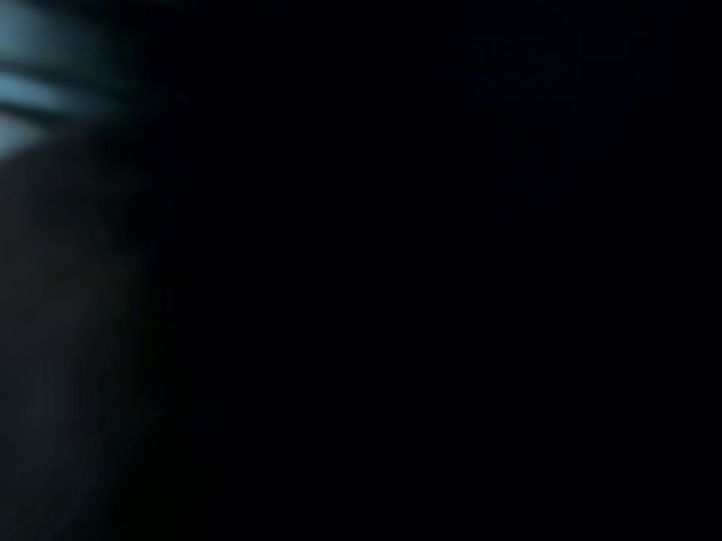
- Camera distance of the spot at column 95, row 204?
- 105 mm
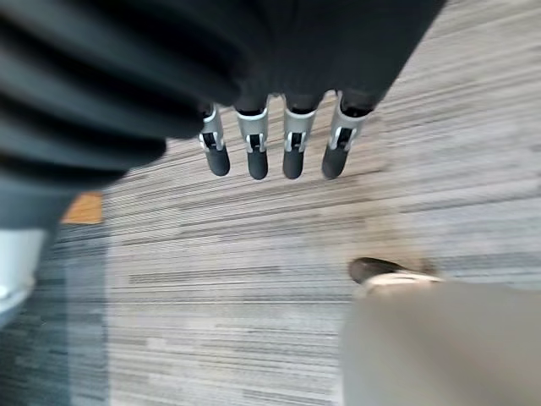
- Camera distance of the spot at column 304, row 24?
- 62 mm
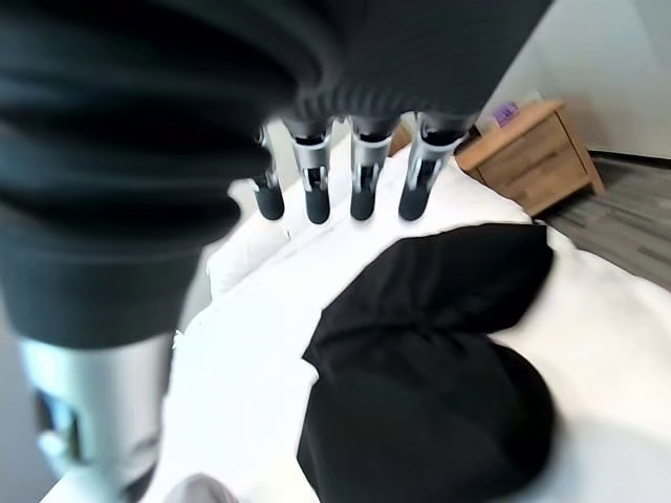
- Camera distance of the spot at column 617, row 69?
- 1180 mm
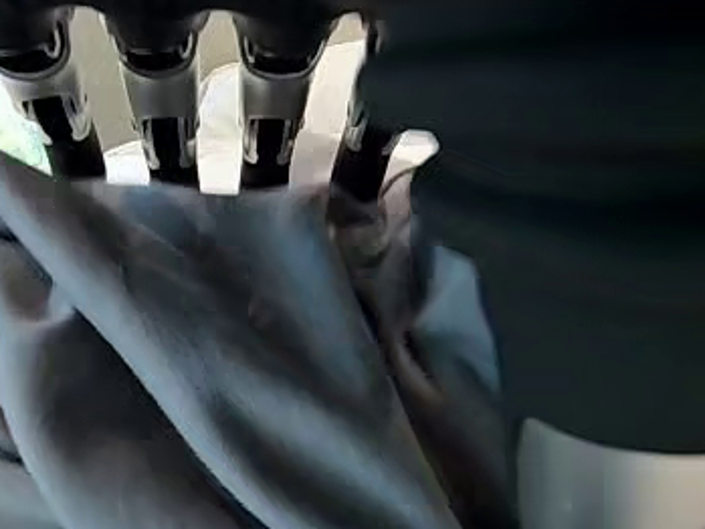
- Camera distance of the spot at column 443, row 213?
- 73 mm
